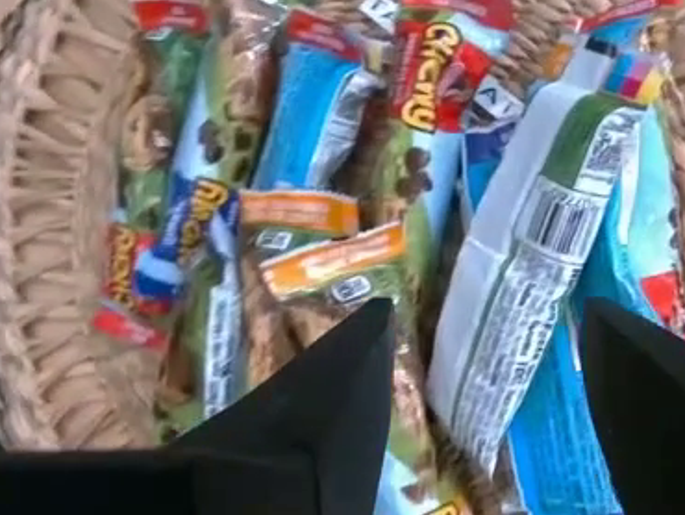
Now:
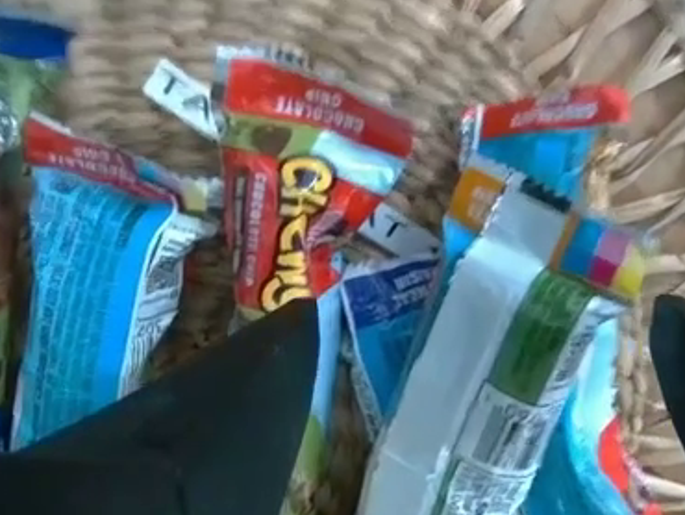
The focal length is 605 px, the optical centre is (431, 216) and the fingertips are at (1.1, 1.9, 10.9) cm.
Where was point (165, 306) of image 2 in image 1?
[348, 133]
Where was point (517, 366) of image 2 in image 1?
[560, 156]
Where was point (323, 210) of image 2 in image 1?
[450, 61]
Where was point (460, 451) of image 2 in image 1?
[517, 232]
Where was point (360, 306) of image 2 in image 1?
[472, 151]
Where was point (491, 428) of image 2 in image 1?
[540, 211]
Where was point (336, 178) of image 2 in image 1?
[461, 40]
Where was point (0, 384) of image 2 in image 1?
[247, 173]
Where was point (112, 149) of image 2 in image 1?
[334, 26]
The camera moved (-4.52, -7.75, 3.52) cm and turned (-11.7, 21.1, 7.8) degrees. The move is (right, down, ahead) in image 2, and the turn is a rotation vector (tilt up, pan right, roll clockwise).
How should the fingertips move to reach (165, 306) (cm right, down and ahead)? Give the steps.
In image 1: (348, 133)
Lens distortion: small
Without the rotation = (348, 133) rotated by (11.7, -21.1, -7.8) degrees = (62, 11)
Disparity in y = 11 - 306 = -295 px
Pixels from centre = 11 - 216 = -205 px
Depth = (focal length × move down - pixels from centre × move ahead) / disparity = (605 × (-7.75) - (-205) × 3.52) / (-295) = (-4688.75 - (-721.6)) / (-295) = -3967.15 / (-295) = 13.4 cm
Right of the camera = (x - centre x) × depth / focal length = (165 - 431) × 13.4 / 605 = -5.9 cm
Down from the camera = (y - centre y) × depth / focal length = (306 - 216) × 13.4 / 605 = 2.0 cm
From the fingertips = (right, down, depth) - fingertips = (-5.9, 2.0, 13.4) - (1.1, 1.9, 10.9) = (-7.0, 0.1, 2.5) cm
If I closed now, would that point be between the fingertips? no
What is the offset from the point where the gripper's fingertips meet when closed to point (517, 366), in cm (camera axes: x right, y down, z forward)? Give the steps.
In image 1: (560, 156)
Lens distortion: small
Without the rotation = (560, 156) rotated by (11.7, -21.1, -7.8) degrees = (317, 24)
Disparity in y = 24 - 366 = -342 px
Pixels from centre = 24 - 216 = -192 px
Depth = (focal length × move down - pixels from centre × move ahead) / disparity = (605 × (-7.75) - (-192) × 3.52) / (-342) = (-4688.75 - (-675.84)) / (-342) = -4012.91 / (-342) = 11.7 cm
Right of the camera = (x - centre x) × depth / focal length = (517 - 431) × 11.7 / 605 = 1.7 cm
Down from the camera = (y - centre y) × depth / focal length = (366 - 216) × 11.7 / 605 = 2.9 cm
From the fingertips = (right, down, depth) - fingertips = (1.7, 2.9, 11.7) - (1.1, 1.9, 10.9) = (0.6, 1.0, 0.8) cm
If I closed now, would that point be between the fingertips? maybe
